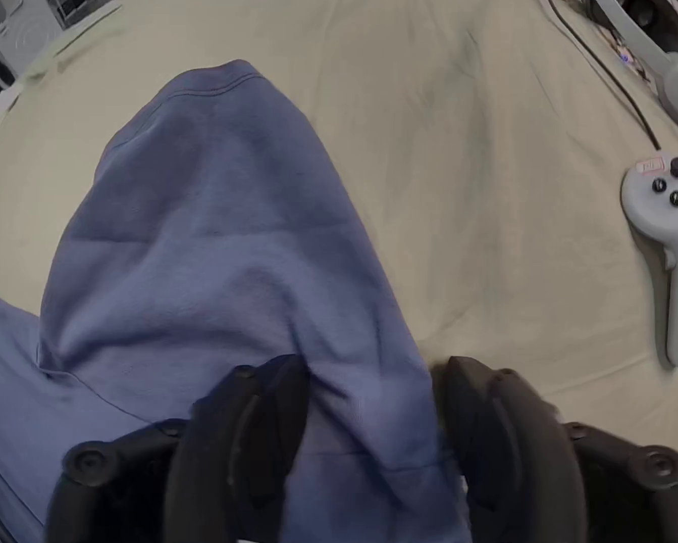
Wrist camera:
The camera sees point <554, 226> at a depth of 0.11m.
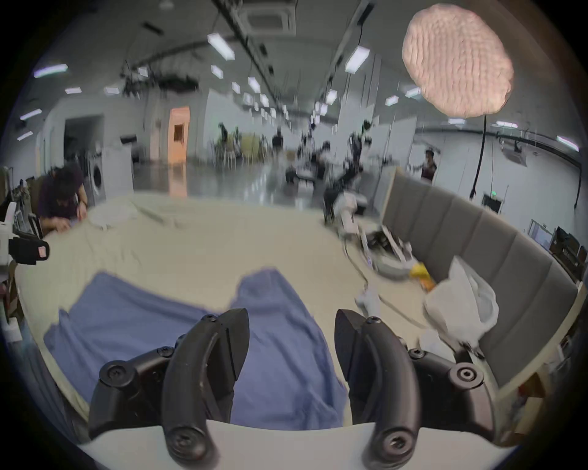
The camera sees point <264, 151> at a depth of 6.42m.
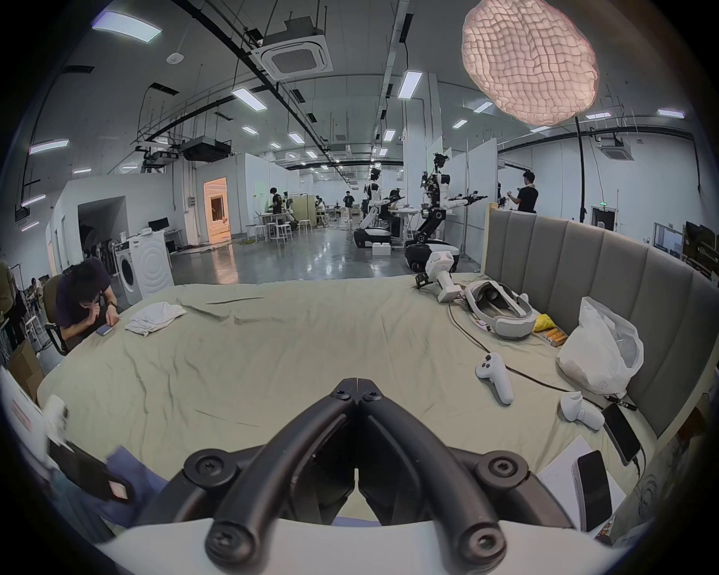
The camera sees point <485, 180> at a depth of 2.28m.
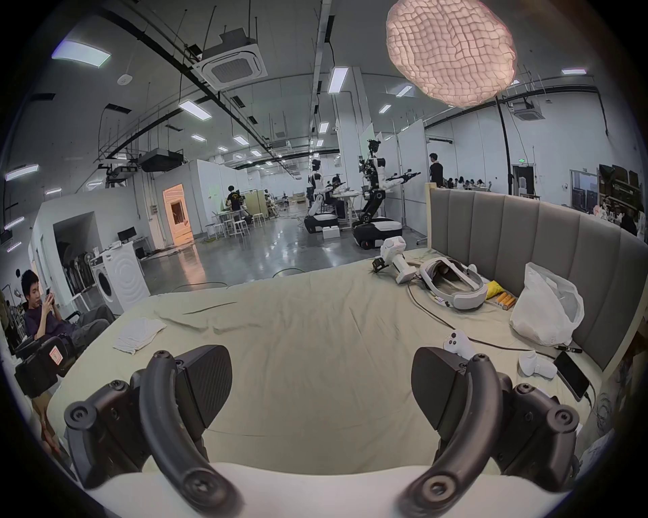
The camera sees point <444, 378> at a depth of 0.06m.
